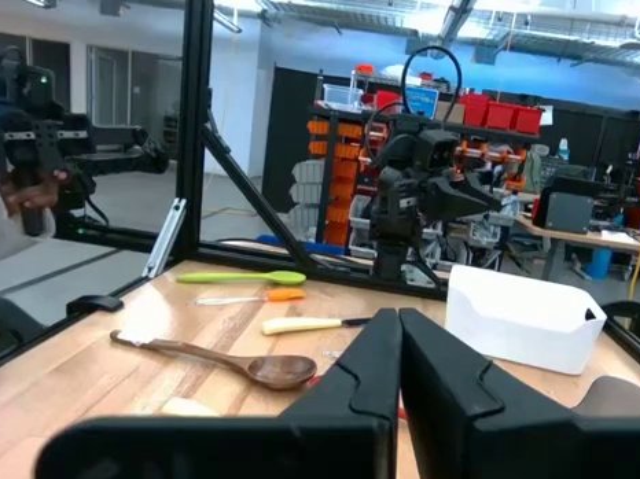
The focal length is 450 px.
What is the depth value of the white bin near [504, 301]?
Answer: Approximately 667 mm
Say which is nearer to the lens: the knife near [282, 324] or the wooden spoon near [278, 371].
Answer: The wooden spoon
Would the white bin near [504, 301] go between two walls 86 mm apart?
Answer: No
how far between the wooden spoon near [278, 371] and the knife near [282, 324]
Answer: Approximately 129 mm
